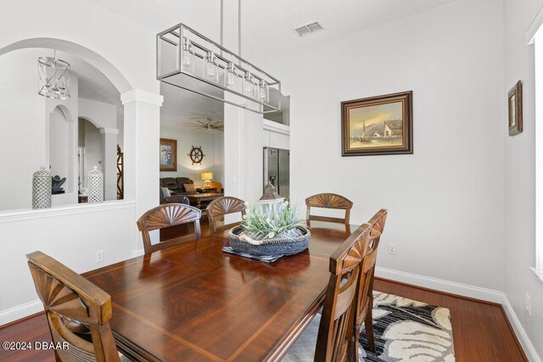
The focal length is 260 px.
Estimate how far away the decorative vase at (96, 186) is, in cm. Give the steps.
Opposite edges: (95, 165), (95, 203)
True span ≈ 39.0 cm
Span in pixels = 203 - 165 = 38 px
Distance from the camera = focal length × true span / span in pixels = 260 × 39.0 / 38 = 266.8 cm
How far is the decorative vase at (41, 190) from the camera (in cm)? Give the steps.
Opposite edges: (42, 166), (41, 209)
True span ≈ 37.0 cm
Span in pixels = √((42 - 41)² + (209 - 166)²) = 43 px
Distance from the camera = focal length × true span / span in pixels = 260 × 37.0 / 43 = 223.7 cm
